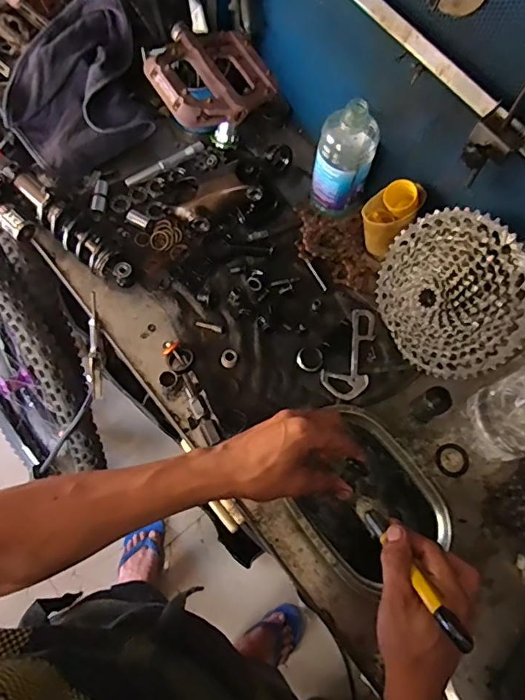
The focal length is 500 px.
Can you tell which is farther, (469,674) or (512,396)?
(512,396)

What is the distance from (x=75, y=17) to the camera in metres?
0.714

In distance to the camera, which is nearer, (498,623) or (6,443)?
(498,623)

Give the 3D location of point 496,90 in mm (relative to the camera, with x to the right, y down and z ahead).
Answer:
(227, -251, 480)

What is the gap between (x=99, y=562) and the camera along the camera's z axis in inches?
50.39

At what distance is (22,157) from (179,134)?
229 millimetres

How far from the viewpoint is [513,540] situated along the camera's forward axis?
0.583 metres

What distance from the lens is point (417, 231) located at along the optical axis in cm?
60.6

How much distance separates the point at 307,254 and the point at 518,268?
0.263 meters

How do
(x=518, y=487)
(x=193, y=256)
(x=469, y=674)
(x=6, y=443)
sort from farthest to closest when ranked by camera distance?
(x=6, y=443), (x=193, y=256), (x=518, y=487), (x=469, y=674)

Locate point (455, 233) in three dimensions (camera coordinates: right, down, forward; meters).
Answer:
(0.221, -0.133, 0.568)

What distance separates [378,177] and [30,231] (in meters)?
0.469

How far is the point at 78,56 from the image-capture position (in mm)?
705

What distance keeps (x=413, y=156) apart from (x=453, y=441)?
363 millimetres

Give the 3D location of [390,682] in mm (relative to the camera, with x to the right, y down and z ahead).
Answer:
(105, 273, 409)

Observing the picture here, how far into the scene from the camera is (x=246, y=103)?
0.454m

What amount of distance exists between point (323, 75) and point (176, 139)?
0.785 feet

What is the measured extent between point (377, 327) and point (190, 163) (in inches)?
14.38

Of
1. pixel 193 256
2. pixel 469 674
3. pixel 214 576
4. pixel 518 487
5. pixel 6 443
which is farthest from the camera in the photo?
pixel 6 443

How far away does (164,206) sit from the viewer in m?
0.706

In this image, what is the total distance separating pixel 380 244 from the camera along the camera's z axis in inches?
25.69

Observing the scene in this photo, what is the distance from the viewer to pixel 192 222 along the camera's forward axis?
69.7 cm

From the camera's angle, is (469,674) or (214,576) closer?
(469,674)
